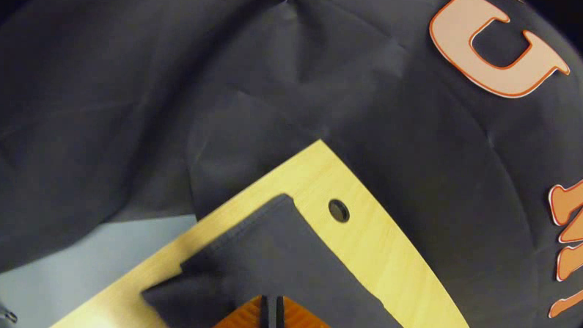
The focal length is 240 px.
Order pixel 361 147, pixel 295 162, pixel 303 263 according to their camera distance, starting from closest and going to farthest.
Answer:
pixel 303 263, pixel 295 162, pixel 361 147

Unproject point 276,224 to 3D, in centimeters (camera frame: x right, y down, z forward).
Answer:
(-2.3, 10.3, 33.7)

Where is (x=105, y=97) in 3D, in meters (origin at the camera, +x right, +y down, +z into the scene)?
(-0.350, -0.167, 0.333)

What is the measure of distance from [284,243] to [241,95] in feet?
1.559

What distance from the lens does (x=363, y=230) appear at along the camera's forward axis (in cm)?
46.3

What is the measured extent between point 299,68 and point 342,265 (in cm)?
52.1

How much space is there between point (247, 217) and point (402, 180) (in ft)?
1.356

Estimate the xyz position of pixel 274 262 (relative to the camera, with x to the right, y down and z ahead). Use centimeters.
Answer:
(-2.2, 15.3, 29.5)

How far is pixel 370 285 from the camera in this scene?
14.61 inches

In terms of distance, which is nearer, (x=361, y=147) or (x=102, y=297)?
(x=102, y=297)

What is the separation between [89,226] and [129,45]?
0.756m

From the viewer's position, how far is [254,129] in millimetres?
680

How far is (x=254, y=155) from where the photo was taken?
72.7 cm

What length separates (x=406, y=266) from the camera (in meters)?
0.476

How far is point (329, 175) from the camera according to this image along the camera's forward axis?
0.516 metres

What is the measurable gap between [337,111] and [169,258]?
20.66 inches

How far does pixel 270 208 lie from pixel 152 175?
556 millimetres

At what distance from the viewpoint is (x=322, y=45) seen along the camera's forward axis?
1.662 feet

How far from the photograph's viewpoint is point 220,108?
62.3 cm

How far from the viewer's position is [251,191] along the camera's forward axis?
36.1cm

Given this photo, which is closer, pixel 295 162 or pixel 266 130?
pixel 295 162

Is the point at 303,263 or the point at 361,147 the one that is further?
the point at 361,147

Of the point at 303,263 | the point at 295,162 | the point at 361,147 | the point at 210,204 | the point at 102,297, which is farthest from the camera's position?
the point at 210,204
